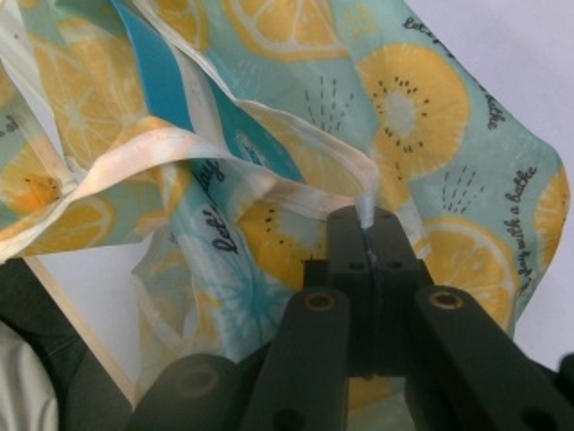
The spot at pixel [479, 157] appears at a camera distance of one hundred forty-eight millimetres.
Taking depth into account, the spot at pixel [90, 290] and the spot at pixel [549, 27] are four hundred fifty-four millimetres apart.
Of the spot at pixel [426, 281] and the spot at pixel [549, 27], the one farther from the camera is the spot at pixel [549, 27].
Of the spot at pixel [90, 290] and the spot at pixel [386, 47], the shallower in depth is the spot at pixel [386, 47].
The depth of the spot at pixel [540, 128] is two hundred ninety-six millimetres.
